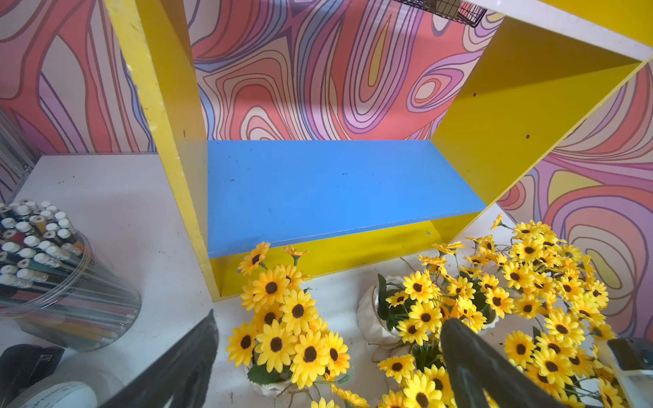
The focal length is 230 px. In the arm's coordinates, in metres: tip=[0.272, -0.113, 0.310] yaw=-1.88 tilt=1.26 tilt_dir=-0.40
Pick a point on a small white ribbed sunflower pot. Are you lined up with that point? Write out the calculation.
Small white ribbed sunflower pot: pixel (377, 335)
Going straight down, the gripper lands at: (278, 395)
Error right in the image ≈ 0.147 m
Error up in the image ≈ 0.078 m
Image right, in the arm's axes = (cos(yaw), sin(yaw)) = (cos(-1.88), sin(-1.88)) = (-0.304, -0.953)
Image up, in the arm's axes = (-sin(yaw), cos(yaw)) = (0.953, -0.304)
Move = error right * image right + error up * image up = 0.147 * (-0.304, -0.953) + 0.078 * (0.953, -0.304) = (0.030, -0.164) m
Target = tip + move = (0.272, -0.113) + (0.030, -0.164) = (0.302, -0.277) m
Distance to move = sqrt(0.030^2 + (-0.164)^2) = 0.167 m
Lined up (within 0.02 m)? 0.167 >= 0.02, so no
